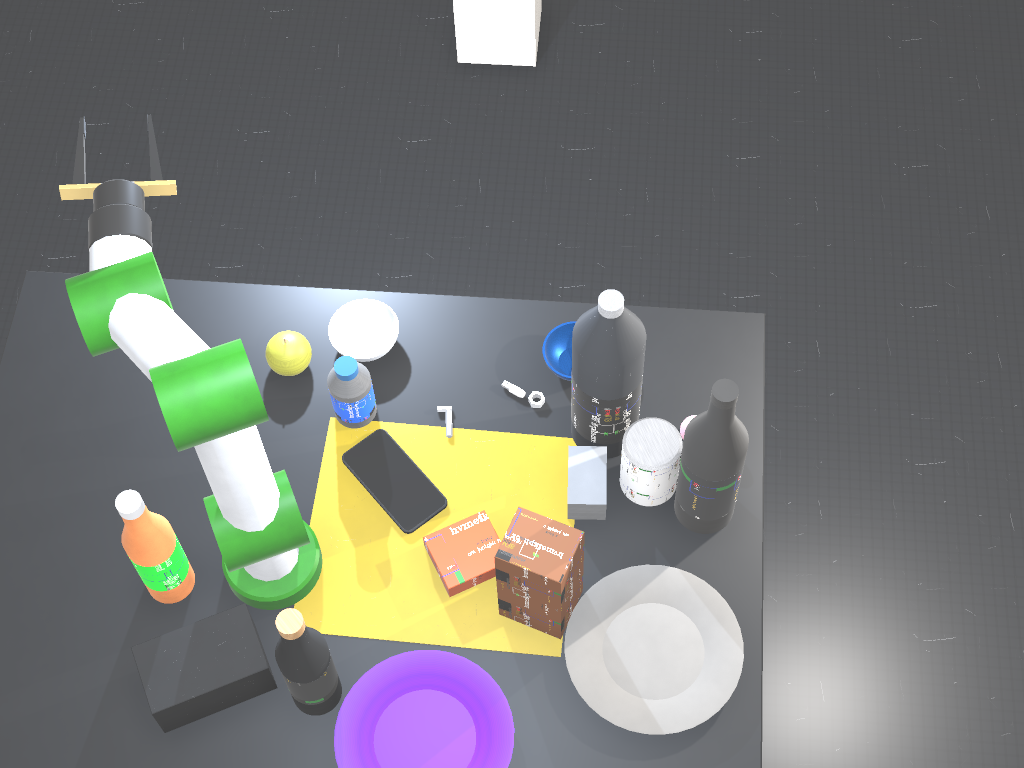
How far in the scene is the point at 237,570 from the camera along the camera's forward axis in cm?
196.4

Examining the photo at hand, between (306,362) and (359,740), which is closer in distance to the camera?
(359,740)

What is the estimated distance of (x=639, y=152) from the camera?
307.5cm

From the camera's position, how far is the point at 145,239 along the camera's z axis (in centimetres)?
182.4

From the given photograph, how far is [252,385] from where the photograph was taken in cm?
165.1

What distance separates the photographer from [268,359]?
211.1cm

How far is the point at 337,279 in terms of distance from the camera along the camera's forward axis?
2946 millimetres

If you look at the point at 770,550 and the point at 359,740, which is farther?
the point at 770,550

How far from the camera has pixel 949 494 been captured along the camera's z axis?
2.696 metres

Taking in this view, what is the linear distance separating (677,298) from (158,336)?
1383 mm

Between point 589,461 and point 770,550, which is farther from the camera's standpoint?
point 770,550

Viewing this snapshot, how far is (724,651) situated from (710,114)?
4.835 feet

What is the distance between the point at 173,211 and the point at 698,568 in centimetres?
147.5

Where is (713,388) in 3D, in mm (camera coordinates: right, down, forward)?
(224, 5, 1772)

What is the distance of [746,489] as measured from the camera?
80.38 inches

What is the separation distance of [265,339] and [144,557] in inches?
16.47

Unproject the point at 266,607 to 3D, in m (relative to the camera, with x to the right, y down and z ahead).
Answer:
(-0.303, 0.276, 1.964)
